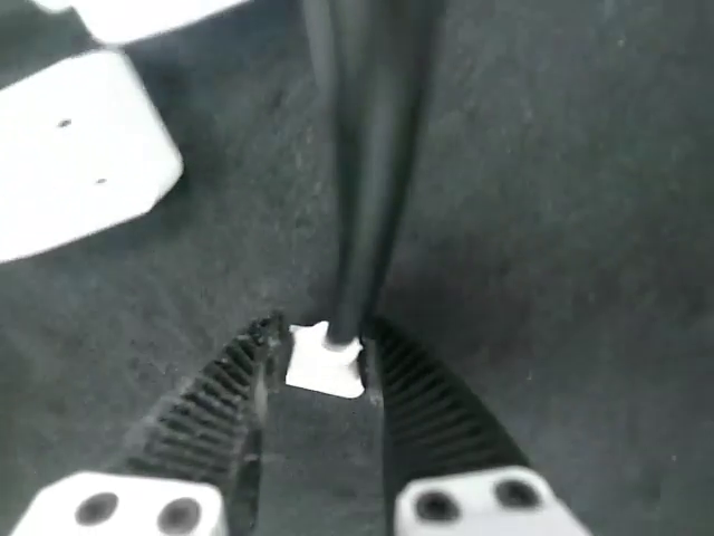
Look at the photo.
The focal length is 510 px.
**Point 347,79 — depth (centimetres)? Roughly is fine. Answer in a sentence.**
In camera coordinates, point 347,79 has a depth of 11 cm.

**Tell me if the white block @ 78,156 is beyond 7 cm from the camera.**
yes

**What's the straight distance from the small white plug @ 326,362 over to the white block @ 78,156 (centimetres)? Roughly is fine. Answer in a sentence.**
The estimated distance from the white block @ 78,156 to the small white plug @ 326,362 is 7 cm.

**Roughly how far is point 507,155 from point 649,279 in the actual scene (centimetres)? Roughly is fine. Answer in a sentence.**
Point 507,155 and point 649,279 sit about 5 cm from each other.

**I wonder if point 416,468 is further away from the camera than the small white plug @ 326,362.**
no

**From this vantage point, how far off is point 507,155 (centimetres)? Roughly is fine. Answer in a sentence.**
From the viewpoint of this photo, point 507,155 is 12 cm away.

